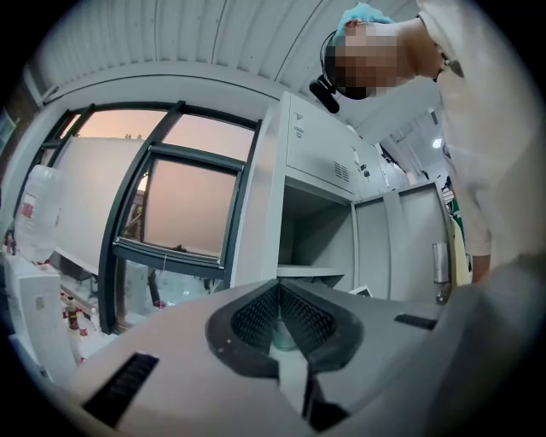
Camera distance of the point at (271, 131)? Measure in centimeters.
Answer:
Depth: 43.4 centimeters.
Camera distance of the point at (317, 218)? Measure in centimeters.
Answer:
Depth: 55.8 centimeters.
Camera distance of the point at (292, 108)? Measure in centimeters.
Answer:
Depth: 39.8 centimeters.
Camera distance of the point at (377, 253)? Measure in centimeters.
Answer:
Depth: 28.5 centimeters.
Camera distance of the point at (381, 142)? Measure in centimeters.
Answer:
Depth: 312.4 centimeters.
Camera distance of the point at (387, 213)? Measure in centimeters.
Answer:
Depth: 27.9 centimeters.
